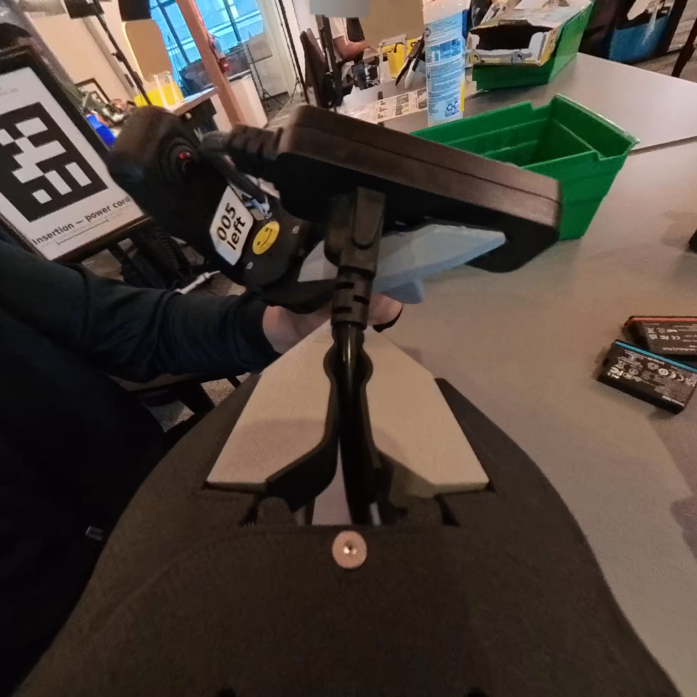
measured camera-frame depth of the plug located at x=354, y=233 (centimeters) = 11.2
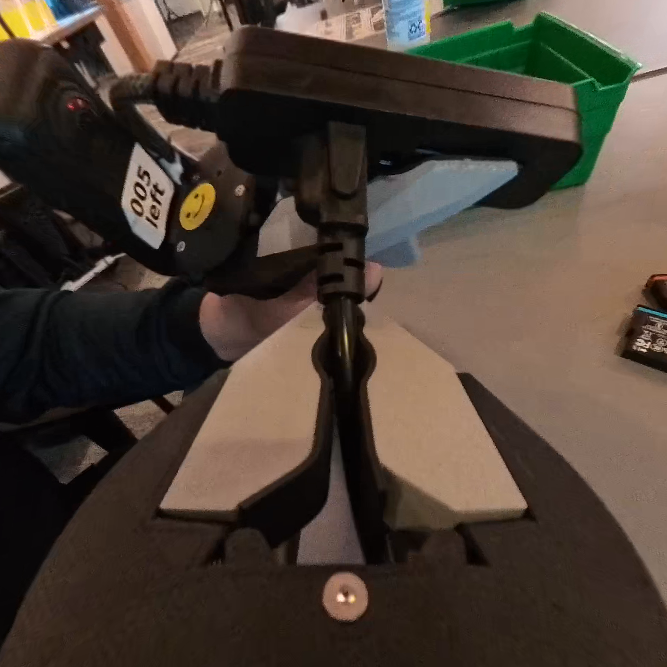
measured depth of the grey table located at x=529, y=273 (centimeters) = 32.3
